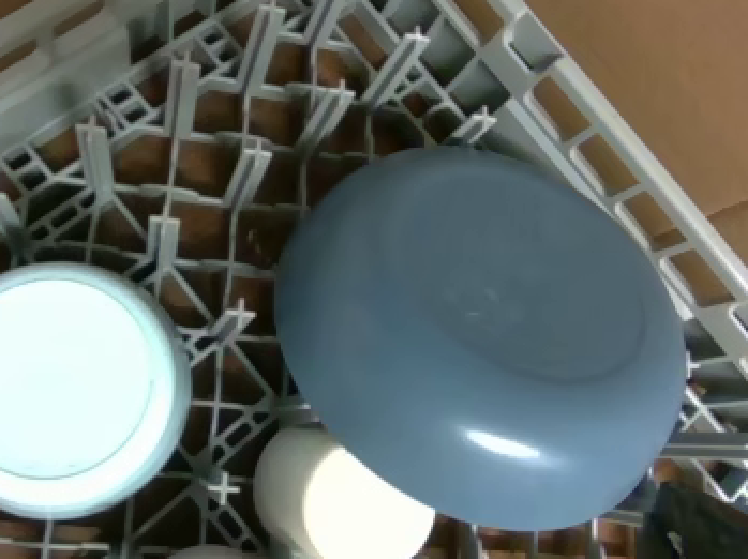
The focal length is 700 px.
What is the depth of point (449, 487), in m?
0.272
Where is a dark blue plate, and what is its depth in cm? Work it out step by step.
Location: (479, 339)
Opposite edges: (309, 213), (655, 459)
Size in the image = √((655 - 309)² + (459 - 213)²) = 425 px
Physical size ≈ 18.2 cm
Depth = focal length · physical size / size in the image = 700 · 18.2 / 425 = 30.0 cm
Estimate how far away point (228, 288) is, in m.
0.380
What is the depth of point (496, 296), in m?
0.294
